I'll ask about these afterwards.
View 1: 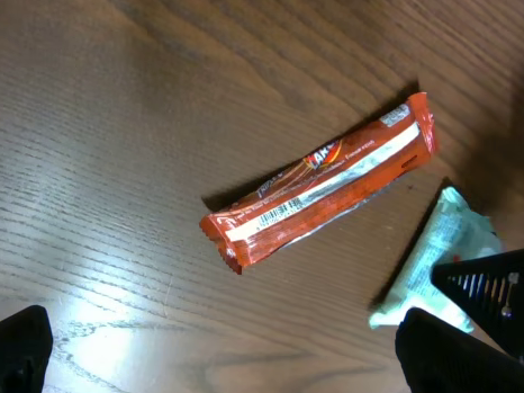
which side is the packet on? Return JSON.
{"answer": "right"}
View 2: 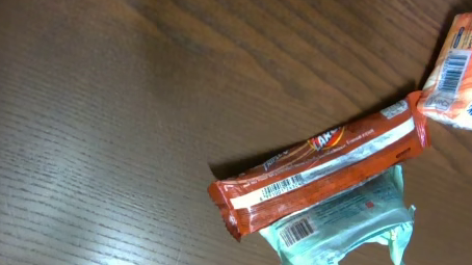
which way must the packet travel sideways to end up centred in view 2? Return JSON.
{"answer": "left"}
